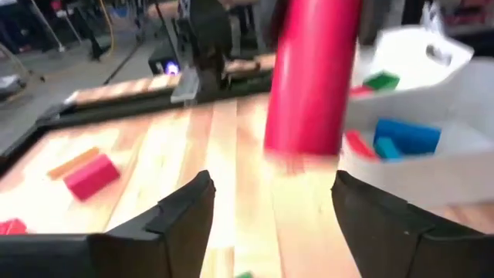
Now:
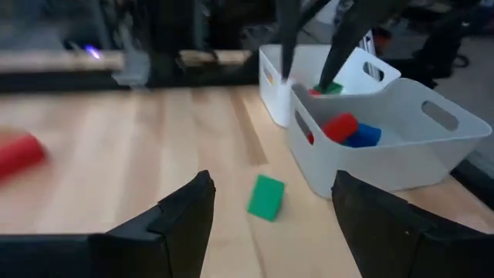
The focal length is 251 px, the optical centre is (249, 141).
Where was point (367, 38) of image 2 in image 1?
[433, 12]
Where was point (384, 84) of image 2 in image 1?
[450, 70]
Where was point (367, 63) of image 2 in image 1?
[430, 46]
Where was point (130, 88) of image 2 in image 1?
[184, 104]
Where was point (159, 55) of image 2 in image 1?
[205, 71]
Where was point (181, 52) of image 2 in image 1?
[226, 65]
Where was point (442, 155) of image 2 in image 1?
out of view
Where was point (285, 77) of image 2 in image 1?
moved
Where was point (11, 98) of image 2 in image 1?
[101, 124]
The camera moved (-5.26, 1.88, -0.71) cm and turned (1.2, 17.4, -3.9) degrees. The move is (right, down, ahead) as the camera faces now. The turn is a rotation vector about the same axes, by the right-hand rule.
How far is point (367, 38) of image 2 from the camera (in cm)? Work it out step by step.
Same point in image 1: (433, 12)
Lens distortion: small
Without the rotation = (433, 12) rotated by (-1.2, -17.4, 3.9) degrees = (340, 46)
Parallax in x = 340 - 367 = -27 px
Pixels from centre = 340 - 249 = 91 px
Depth = (focal length · move right - pixels from centre · move ahead) / parallax = (251 · (-5.26) - 91 · (-0.71)) / (-27) = (-1320.26 - (-64.61)) / (-27) = -1255.65 / (-27) = 46.5 cm
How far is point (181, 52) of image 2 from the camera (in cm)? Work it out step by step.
Same point in image 1: (226, 65)
Lens distortion: small
Without the rotation = (226, 65) rotated by (-1.2, -17.4, 3.9) degrees = (150, 61)
Parallax in x = 150 - 181 = -31 px
Pixels from centre = 150 - 249 = -99 px
Depth = (focal length · move right - pixels from centre · move ahead) / parallax = (251 · (-5.26) - (-99) · (-0.71)) / (-31) = (-1320.26 - 70.29) / (-31) = -1390.55 / (-31) = 44.9 cm
